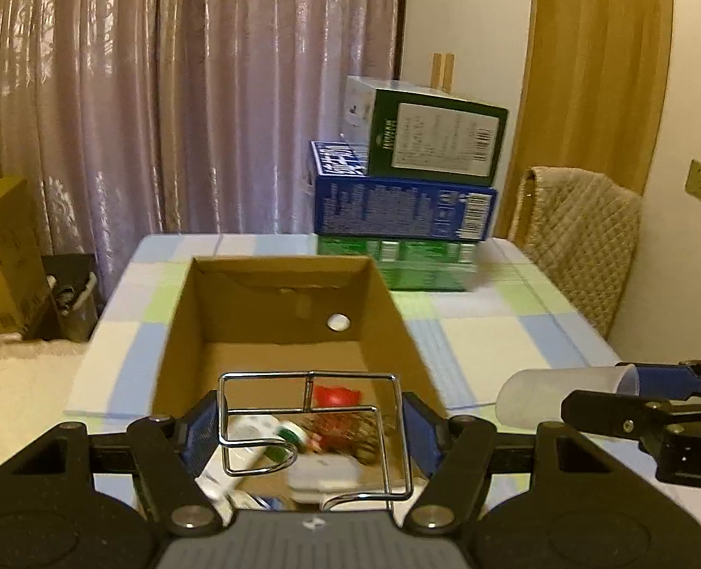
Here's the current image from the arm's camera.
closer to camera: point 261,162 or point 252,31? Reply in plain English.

Point 252,31, by the look of it.

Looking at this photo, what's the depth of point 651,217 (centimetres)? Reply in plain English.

92cm from the camera.

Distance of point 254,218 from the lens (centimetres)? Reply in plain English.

About 162cm from the camera.

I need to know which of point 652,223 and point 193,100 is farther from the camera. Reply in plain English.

point 193,100

